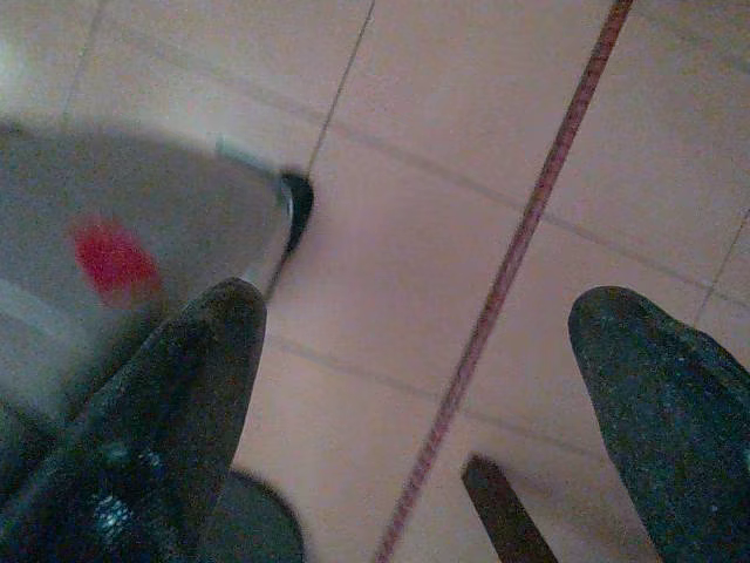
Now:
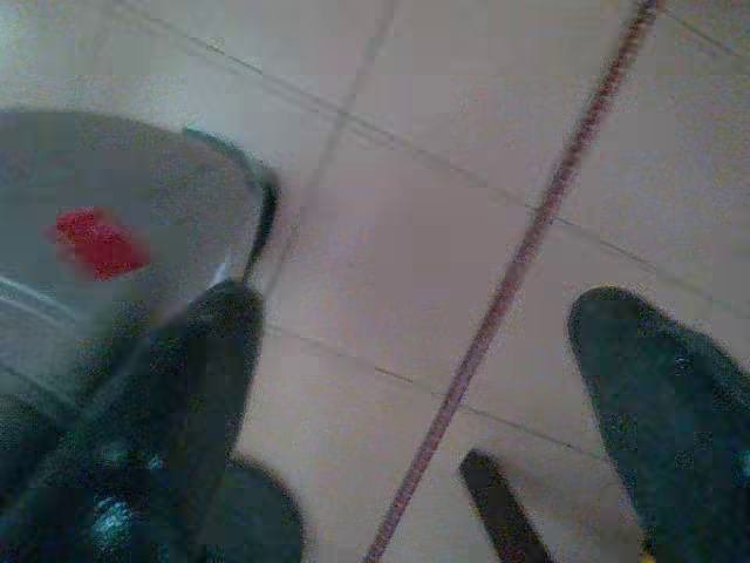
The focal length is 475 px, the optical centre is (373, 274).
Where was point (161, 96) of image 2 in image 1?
[147, 107]
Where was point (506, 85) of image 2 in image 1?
[490, 83]
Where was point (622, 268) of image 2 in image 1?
[617, 262]
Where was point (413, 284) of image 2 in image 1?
[405, 286]
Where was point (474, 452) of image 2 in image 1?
[474, 455]
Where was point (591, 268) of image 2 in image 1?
[585, 263]
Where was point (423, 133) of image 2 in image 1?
[409, 134]
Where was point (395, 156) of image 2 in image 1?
[382, 158]
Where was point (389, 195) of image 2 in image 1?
[378, 197]
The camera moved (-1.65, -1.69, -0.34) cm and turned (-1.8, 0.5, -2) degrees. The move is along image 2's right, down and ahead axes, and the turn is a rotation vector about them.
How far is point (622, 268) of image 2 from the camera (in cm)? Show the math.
In image 1: (617, 262)
Lens distortion: small
Without the rotation = (617, 262) rotated by (1.8, -0.5, 2) degrees = (613, 256)
Shift in y = 256 − 268 = -12 px
Pixels from centre = 256 − 274 = -18 px
Depth = (focal length × move down − pixels from centre × move ahead) / shift = (475 × (-1.69) − (-18) × (-0.34)) / (-12) = (-802.75 − 6.12) / (-12) = -808.87 / (-12) = 67.4 cm
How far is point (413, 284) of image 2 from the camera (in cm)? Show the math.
In image 1: (405, 286)
Lens distortion: small
Without the rotation = (405, 286) rotated by (1.8, -0.5, 2) degrees = (401, 272)
Shift in x = 401 − 413 = -12 px
Pixels from centre = 401 − 373 = 28 px
Depth = (focal length × move right − pixels from centre × move ahead) / shift = (475 × (-1.65) − 28 × (-0.34)) / (-12) = (-783.75 − (-9.52)) / (-12) = -774.23 / (-12) = 64.5 cm
